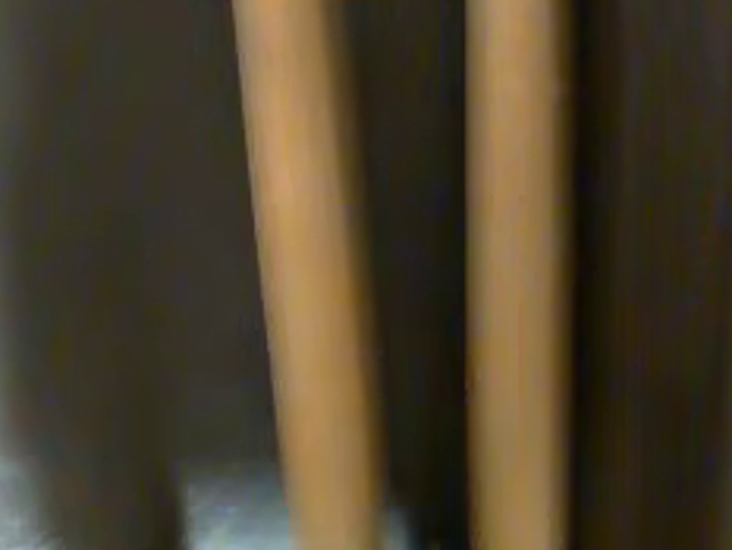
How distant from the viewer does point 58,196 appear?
0.088 meters

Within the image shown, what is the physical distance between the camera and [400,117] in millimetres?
88

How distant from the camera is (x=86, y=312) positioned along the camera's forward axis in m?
0.091

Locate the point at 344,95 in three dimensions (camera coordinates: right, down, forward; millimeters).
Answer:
(-2, -15, 85)

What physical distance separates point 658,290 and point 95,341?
5.1 cm

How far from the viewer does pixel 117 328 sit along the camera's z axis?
9.1 centimetres

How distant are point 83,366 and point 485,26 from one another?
46mm

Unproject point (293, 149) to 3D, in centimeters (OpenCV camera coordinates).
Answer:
(-0.6, -1.0, 8.4)

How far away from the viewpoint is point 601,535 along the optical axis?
3.91 inches

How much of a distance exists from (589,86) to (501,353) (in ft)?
0.079

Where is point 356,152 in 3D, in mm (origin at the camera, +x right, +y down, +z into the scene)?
(-1, -10, 87)

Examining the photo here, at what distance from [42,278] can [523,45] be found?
46 millimetres

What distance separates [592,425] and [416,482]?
0.017 meters

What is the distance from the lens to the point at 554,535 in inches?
3.76

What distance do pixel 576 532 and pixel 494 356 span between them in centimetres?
2.1

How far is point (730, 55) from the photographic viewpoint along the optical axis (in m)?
0.088

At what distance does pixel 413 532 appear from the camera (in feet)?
0.322

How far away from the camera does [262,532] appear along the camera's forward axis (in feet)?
0.320
